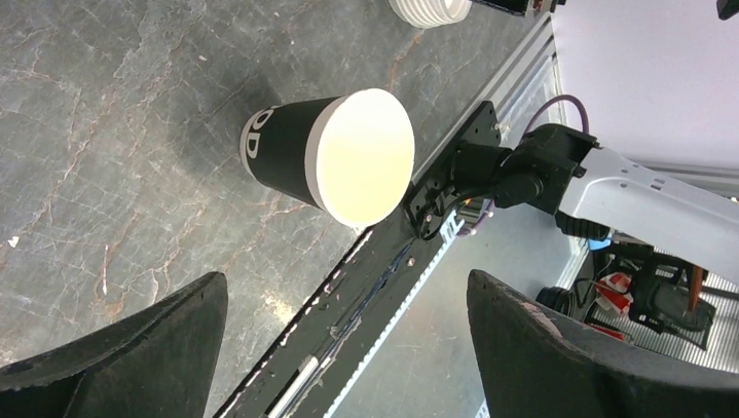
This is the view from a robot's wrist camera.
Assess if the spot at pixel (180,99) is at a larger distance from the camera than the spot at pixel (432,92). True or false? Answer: False
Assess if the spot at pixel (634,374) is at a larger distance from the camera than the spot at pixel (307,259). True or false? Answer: False
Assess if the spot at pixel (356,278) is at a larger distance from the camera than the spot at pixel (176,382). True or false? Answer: True
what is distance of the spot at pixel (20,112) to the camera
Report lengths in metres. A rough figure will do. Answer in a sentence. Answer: It's roughly 0.23 m from the lens.
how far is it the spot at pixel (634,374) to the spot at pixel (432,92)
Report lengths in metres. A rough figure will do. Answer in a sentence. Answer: The distance is about 0.46 m.
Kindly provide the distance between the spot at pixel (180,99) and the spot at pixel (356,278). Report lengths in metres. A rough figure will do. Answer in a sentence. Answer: My estimate is 0.25 m.
